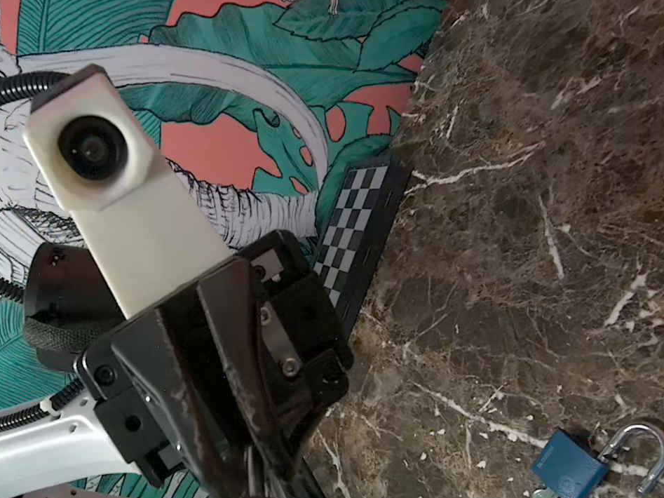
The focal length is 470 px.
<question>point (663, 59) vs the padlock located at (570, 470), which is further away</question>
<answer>point (663, 59)</answer>
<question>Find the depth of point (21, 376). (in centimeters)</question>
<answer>about 62.2 centimeters</answer>
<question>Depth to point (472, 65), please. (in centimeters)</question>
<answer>about 63.7 centimeters</answer>
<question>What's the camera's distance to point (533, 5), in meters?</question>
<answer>about 0.581 meters</answer>
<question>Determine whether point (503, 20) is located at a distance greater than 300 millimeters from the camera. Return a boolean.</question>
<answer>true</answer>
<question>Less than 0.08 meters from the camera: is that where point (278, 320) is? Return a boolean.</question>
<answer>false</answer>
